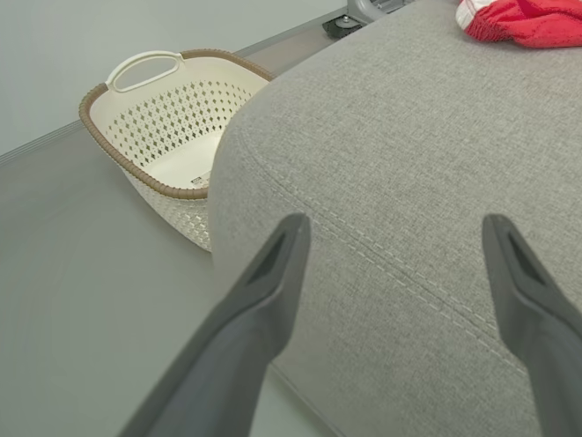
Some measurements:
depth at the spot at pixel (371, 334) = 21.5 centimetres
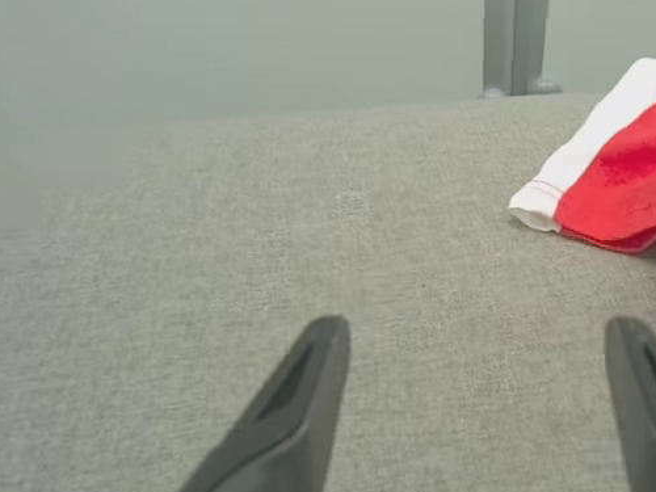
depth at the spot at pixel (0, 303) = 25.7 centimetres
